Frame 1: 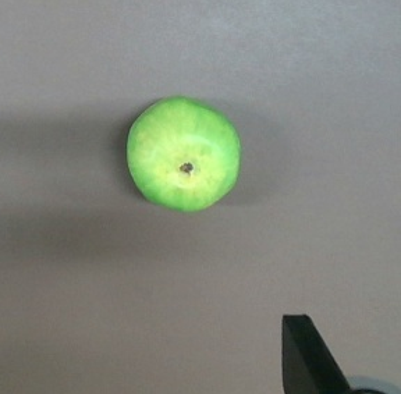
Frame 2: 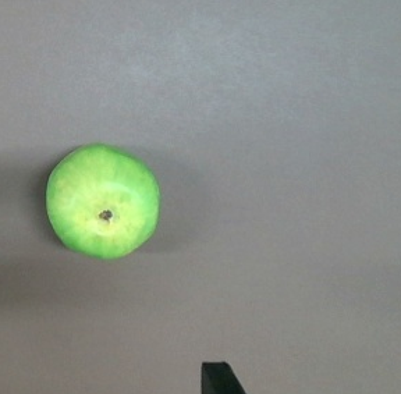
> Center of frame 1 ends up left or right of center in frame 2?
left
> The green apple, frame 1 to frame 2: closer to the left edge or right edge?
left edge
